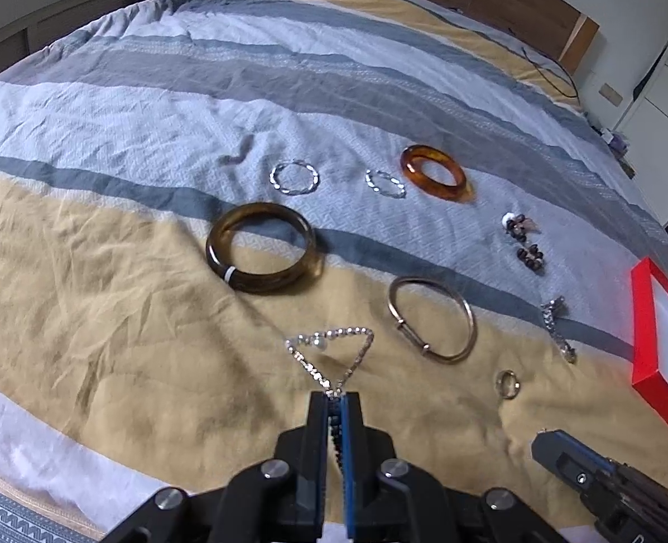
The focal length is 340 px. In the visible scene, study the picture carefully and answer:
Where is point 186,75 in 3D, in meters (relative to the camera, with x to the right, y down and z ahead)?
(-0.202, -0.280, 0.390)

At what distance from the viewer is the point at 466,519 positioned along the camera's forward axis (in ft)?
0.18

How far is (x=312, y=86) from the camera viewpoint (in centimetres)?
41.2

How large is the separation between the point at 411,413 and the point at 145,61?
1.941 ft

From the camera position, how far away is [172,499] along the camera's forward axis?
0.06 meters

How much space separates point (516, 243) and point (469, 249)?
0.253ft

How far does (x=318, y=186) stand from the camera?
279 mm

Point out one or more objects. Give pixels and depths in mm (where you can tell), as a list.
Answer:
- silver chain necklace (309, 363)
- striped bedspread (61, 248): 189 mm
- amber bangle (442, 189)
- thin metal bracelet (467, 316)
- brown bangle (272, 277)

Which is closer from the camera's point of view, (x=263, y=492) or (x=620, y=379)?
(x=263, y=492)

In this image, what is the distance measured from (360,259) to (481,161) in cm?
26.0

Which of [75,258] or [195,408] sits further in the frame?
[75,258]

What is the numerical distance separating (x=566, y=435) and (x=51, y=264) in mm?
343

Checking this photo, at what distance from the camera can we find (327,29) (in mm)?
682

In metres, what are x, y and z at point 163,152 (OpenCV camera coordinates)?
(-0.152, -0.111, 0.270)

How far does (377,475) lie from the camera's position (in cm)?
6.9

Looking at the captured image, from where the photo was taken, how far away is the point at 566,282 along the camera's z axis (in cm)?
29.5

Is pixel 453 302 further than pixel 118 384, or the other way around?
pixel 453 302

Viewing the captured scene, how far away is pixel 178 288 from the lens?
7.58 inches
